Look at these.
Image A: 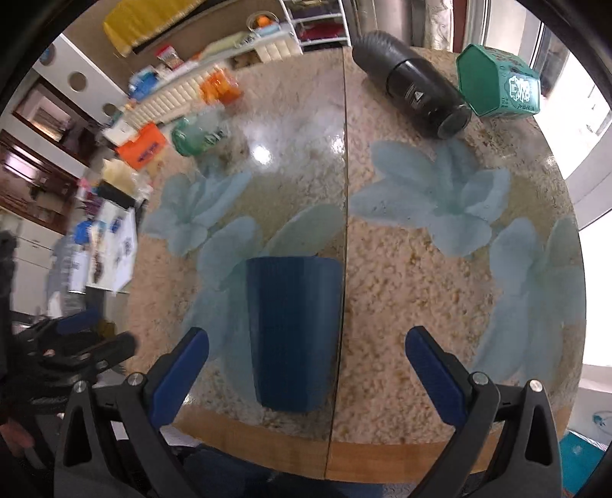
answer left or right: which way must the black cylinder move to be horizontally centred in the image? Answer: Left
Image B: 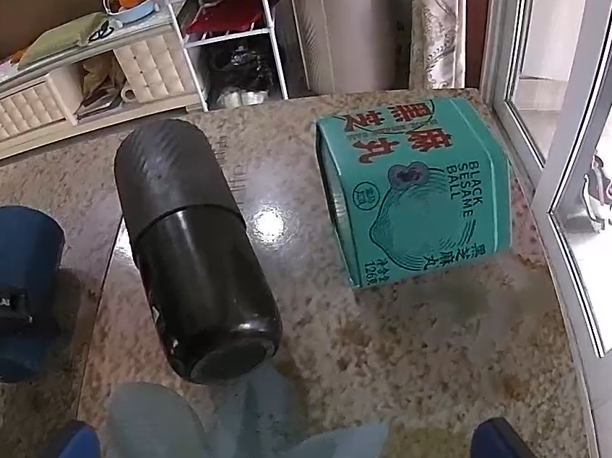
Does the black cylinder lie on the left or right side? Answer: Left
